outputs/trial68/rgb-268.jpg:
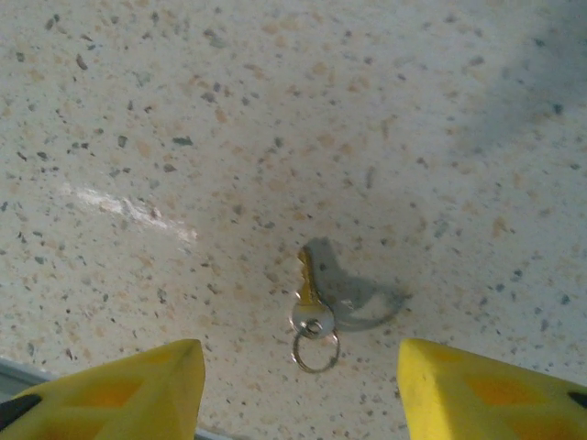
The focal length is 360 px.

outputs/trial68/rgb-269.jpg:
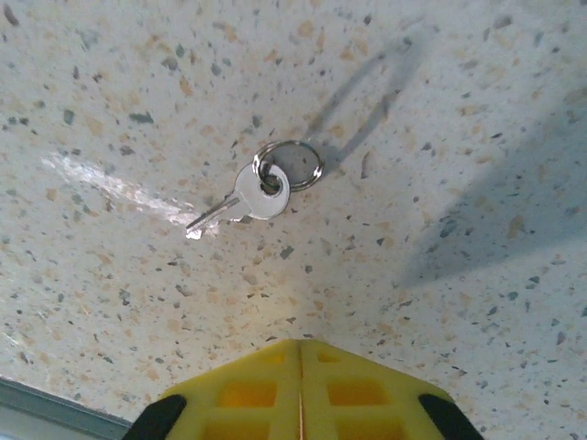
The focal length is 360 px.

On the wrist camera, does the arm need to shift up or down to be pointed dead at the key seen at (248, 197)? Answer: up
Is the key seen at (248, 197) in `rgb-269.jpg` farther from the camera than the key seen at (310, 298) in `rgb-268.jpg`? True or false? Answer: false
